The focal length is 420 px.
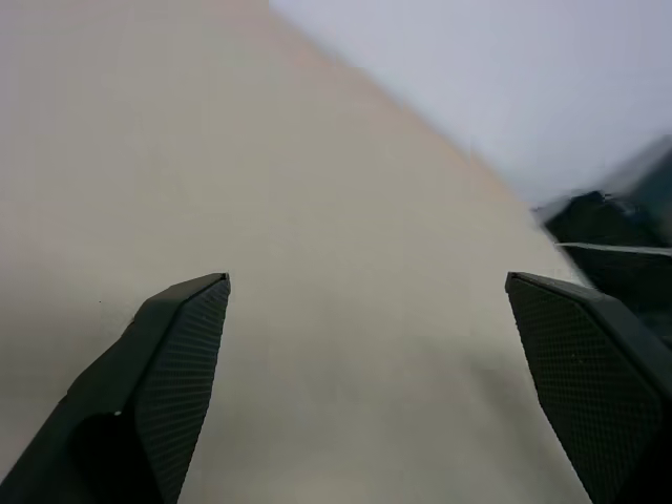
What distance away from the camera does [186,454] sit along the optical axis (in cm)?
7.3

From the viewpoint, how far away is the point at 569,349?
75 mm

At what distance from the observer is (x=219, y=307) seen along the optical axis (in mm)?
98

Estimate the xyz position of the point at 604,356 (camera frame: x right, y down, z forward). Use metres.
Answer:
(0.043, 0.016, 0.066)

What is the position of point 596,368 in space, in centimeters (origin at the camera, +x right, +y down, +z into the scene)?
(4.3, 1.9, 6.8)

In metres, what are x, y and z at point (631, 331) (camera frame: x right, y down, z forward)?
(0.048, 0.012, 0.066)

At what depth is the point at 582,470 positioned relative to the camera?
0.235 ft

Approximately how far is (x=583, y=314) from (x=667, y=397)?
19 mm

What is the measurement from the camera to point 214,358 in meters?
0.092

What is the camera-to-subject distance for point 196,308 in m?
0.080

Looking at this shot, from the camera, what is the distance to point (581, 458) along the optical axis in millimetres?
72

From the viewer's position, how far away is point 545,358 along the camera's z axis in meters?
0.085

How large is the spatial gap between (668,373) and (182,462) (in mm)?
78

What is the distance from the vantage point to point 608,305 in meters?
0.072
